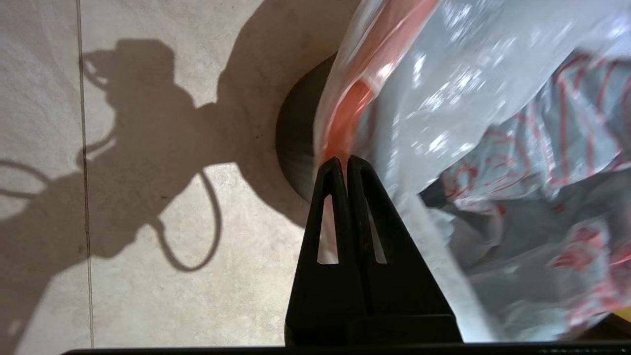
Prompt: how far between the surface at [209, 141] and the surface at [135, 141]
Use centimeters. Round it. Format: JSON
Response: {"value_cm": 8}

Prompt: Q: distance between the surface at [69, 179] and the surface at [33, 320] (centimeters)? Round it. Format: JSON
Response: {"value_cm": 16}

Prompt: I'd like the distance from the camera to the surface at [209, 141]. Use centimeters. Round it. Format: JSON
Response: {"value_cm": 37}

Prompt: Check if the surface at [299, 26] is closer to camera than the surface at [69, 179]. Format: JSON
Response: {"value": false}

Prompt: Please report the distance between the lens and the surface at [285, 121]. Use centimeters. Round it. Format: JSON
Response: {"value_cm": 39}

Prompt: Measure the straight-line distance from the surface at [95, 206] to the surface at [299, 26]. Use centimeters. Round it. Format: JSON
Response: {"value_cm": 31}

